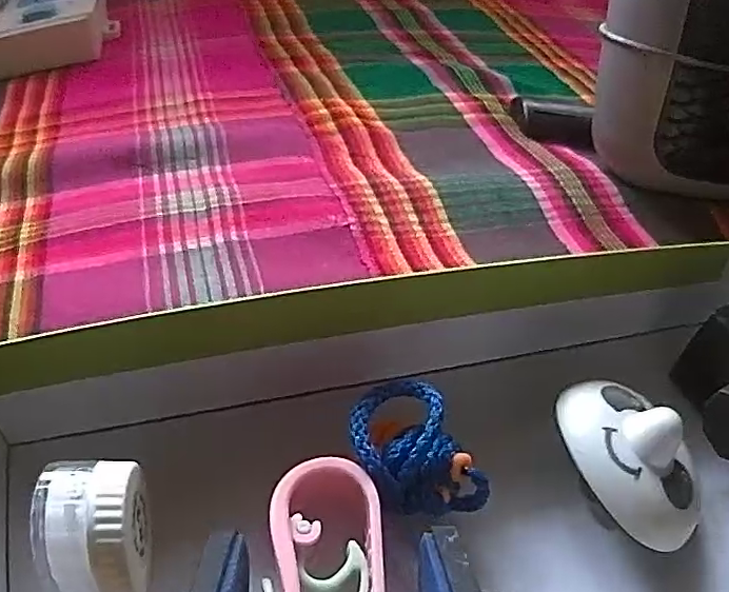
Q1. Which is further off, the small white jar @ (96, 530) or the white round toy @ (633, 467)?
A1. The white round toy.

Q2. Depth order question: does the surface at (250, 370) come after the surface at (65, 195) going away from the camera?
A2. No.

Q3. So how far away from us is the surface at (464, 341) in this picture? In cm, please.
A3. 15.9 centimeters.

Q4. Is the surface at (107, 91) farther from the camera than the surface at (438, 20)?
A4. No.

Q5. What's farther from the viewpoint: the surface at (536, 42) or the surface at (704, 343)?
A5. The surface at (536, 42).

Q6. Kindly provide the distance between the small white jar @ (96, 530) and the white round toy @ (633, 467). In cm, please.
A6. 10.7 centimeters.

